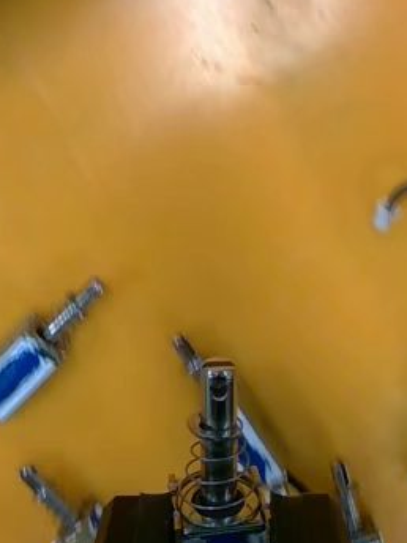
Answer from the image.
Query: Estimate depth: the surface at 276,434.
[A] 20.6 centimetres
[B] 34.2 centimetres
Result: A
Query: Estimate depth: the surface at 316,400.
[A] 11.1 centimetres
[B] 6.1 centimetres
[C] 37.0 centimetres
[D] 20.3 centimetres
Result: D
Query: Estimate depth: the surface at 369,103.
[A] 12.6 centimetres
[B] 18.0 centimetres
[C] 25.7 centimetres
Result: B
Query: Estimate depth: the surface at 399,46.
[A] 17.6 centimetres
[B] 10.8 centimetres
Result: A
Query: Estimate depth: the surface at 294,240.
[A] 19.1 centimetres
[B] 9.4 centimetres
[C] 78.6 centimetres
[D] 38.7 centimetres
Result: A
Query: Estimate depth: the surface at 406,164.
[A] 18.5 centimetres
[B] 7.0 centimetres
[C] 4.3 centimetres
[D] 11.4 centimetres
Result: A
